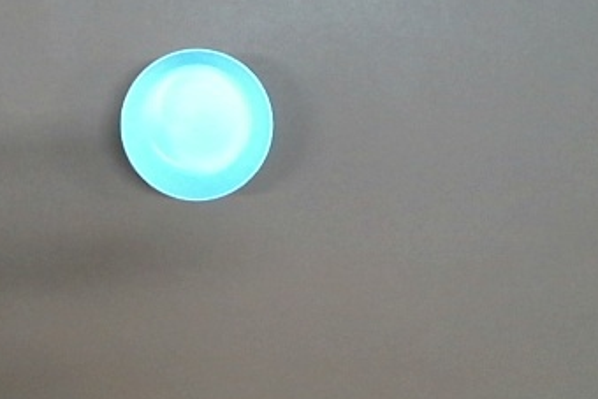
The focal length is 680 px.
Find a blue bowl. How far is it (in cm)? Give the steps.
Pixel: (196, 118)
Opposite edges: (143, 71), (250, 178)
Apparent size = √((250 - 143)² + (178 - 71)²) = 151 px
Actual size ≈ 12.3 cm
Depth = focal length · actual size / apparent size = 680 · 12.3 / 151 = 55.4 cm
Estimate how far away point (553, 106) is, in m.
0.579
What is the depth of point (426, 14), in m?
0.563
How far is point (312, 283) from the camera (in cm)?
60.4
